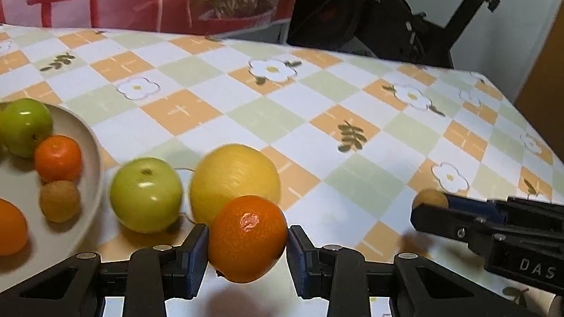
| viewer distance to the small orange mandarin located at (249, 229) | 13.5 centimetres |
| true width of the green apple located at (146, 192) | 4.5 centimetres |
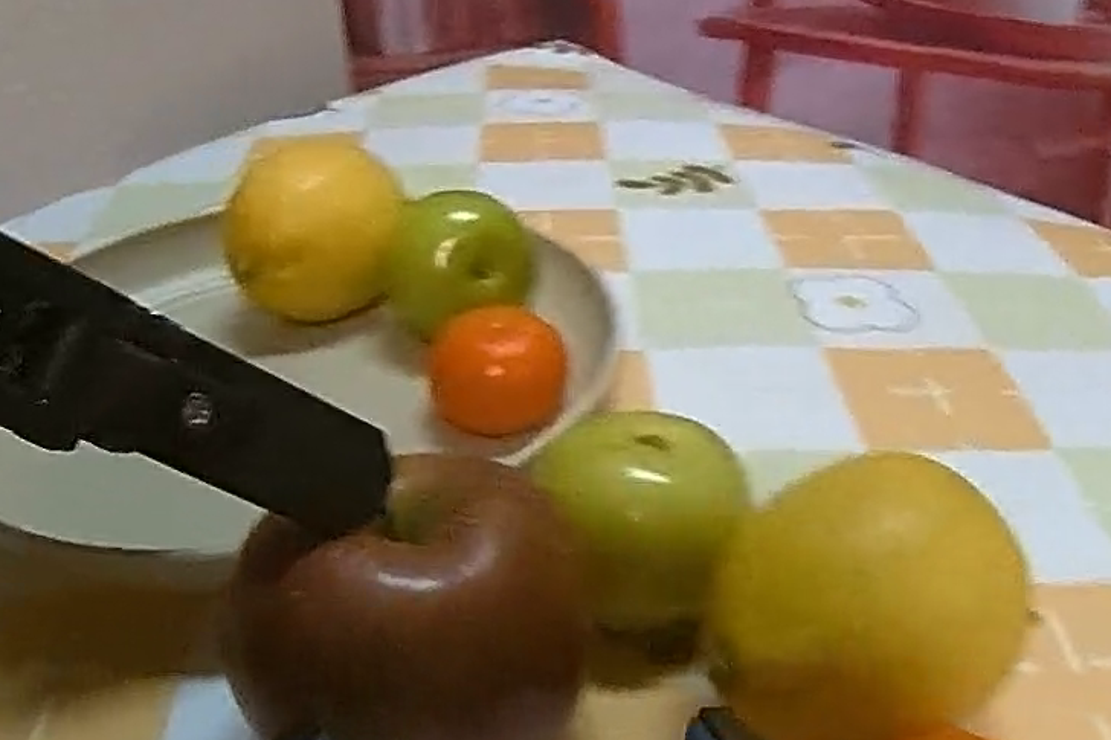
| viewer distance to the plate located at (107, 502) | 28.2 centimetres |
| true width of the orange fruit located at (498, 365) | 3.6 centimetres |
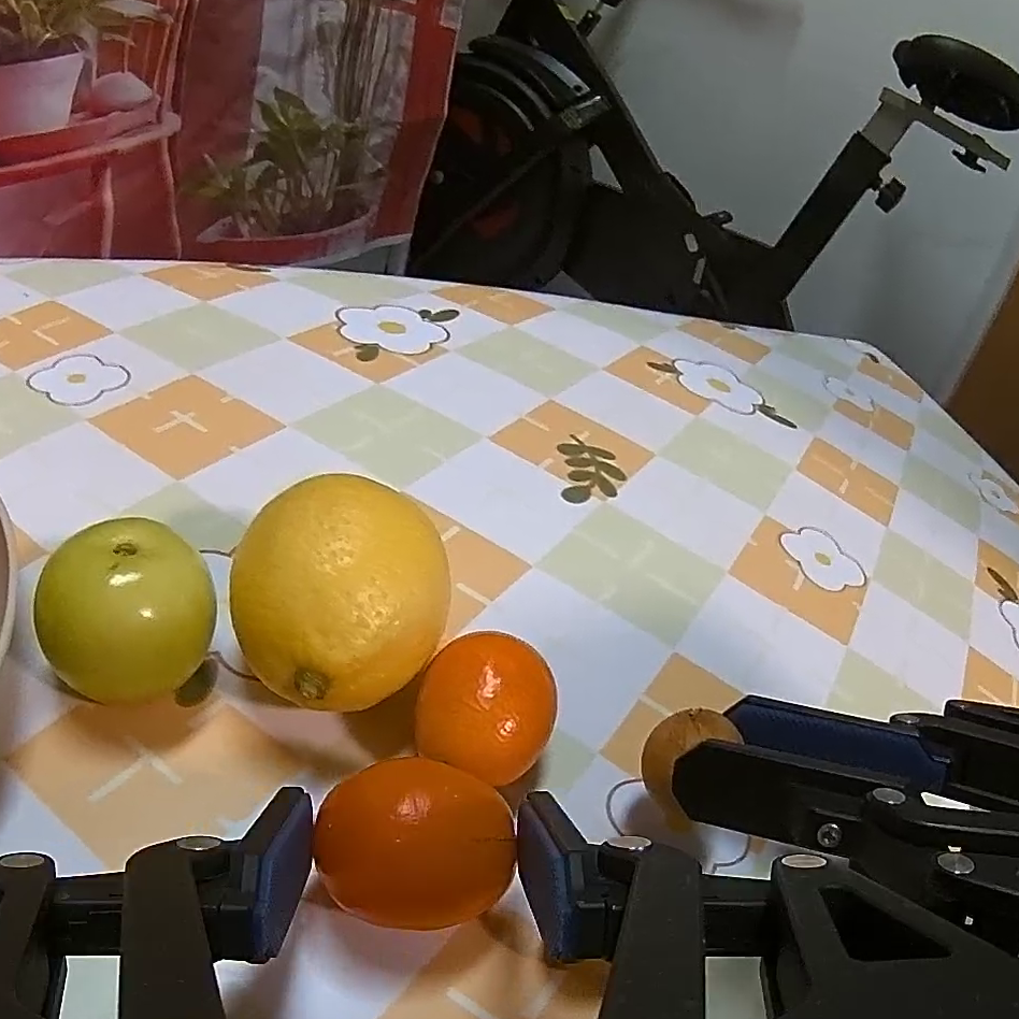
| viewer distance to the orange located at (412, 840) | 14.8 centimetres |
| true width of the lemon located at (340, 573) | 5.4 centimetres |
